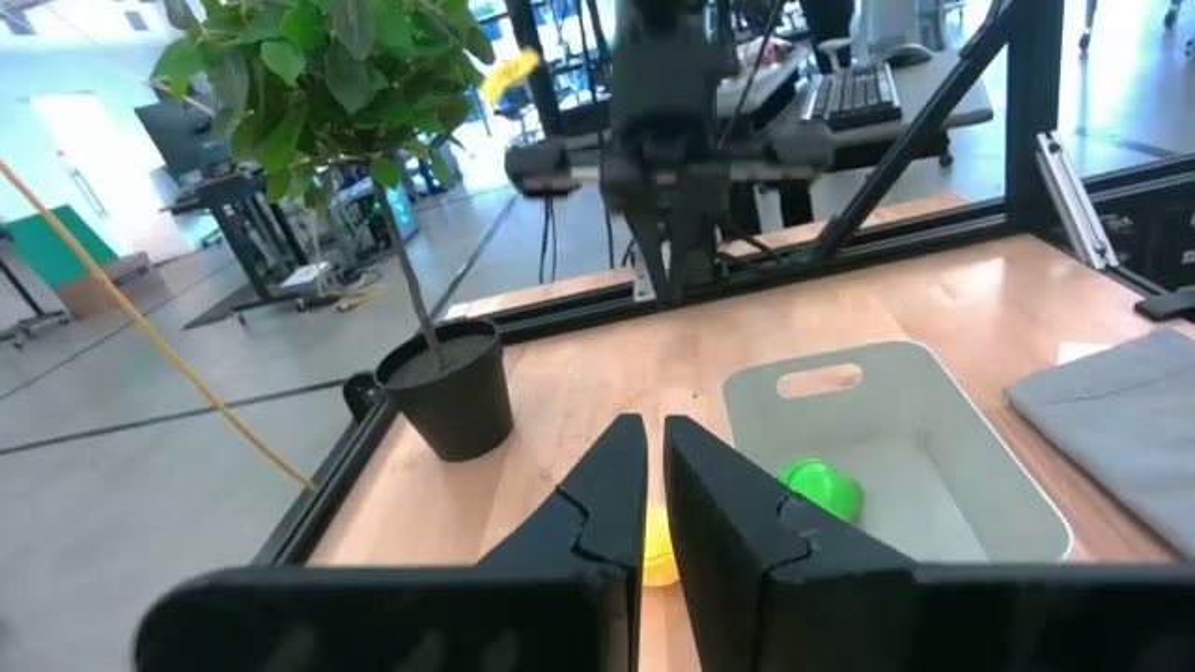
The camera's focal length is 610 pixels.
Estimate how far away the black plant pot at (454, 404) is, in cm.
53.1
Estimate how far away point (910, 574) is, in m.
0.037
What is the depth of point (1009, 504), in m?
0.306
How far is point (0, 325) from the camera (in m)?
5.132
